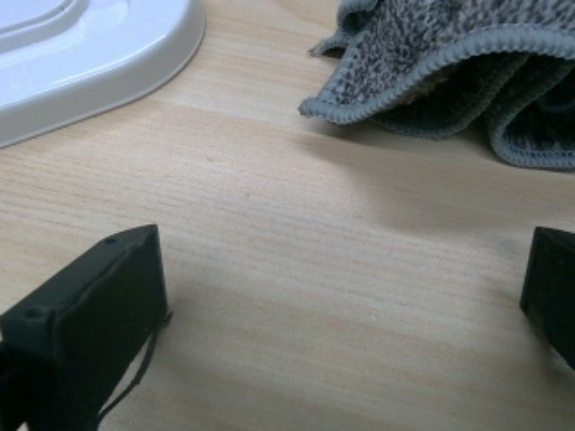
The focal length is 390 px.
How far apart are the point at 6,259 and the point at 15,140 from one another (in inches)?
1.64

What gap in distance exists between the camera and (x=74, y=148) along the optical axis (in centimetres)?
12.4

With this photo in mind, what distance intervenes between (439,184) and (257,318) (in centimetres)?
6.4

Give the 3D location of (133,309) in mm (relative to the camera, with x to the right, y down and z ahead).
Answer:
(-27, 17, 70)

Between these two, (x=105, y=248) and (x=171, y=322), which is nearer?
(x=105, y=248)

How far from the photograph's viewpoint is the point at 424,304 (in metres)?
0.10

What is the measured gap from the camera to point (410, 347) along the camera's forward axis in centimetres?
9.1

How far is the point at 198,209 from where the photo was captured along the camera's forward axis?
11.2 centimetres

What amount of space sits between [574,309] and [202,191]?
0.09 meters

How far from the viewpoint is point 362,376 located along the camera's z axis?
0.09m

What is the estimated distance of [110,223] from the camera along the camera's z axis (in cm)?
11.1

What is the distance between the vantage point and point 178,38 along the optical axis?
13.2cm

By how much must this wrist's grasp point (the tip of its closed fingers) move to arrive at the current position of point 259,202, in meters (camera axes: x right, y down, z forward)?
(-0.023, -0.010, 0.000)

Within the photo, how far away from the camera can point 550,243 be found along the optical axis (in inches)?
2.91

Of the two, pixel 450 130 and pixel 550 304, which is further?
pixel 450 130

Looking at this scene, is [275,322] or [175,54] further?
[175,54]

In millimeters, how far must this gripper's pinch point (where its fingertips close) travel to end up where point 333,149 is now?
28

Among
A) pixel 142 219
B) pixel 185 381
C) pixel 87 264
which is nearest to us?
pixel 87 264

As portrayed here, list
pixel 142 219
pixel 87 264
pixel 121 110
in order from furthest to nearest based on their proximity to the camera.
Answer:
1. pixel 121 110
2. pixel 142 219
3. pixel 87 264

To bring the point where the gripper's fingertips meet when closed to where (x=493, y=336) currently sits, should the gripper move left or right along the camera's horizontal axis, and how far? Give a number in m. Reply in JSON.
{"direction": "right", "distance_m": 0.035}

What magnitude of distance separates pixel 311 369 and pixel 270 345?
0.44 inches

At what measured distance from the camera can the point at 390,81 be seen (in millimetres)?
105

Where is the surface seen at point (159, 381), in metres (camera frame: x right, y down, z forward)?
(-0.029, 0.038, 0.091)

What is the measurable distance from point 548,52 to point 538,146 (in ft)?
0.13

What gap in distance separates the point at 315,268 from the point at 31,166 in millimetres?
92

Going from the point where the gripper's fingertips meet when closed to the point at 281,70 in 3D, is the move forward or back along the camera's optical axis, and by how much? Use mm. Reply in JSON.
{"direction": "forward", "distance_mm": 25}

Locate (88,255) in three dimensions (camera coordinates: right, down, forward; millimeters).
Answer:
(-34, 7, 68)
